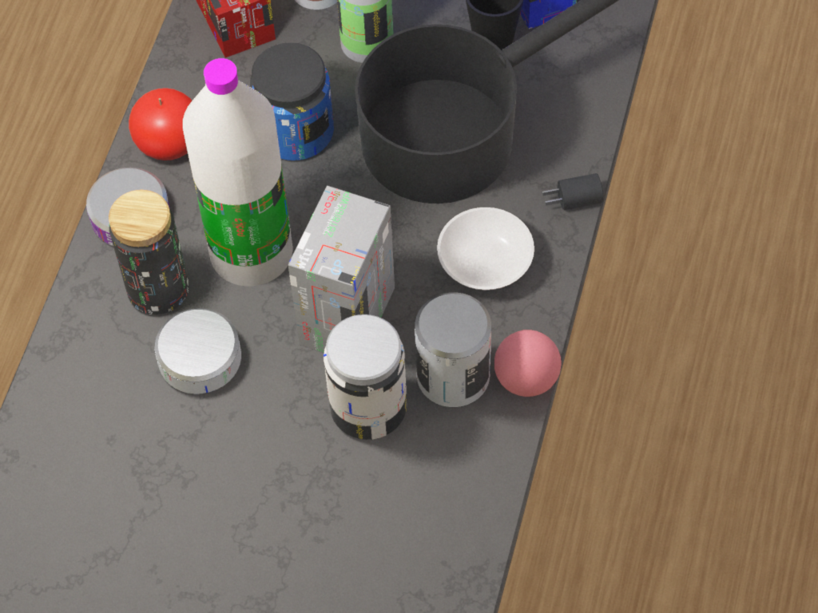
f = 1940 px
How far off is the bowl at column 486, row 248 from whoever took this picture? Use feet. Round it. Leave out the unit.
7
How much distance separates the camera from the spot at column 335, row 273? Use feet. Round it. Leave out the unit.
6
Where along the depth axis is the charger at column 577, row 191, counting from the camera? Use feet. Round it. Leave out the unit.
7
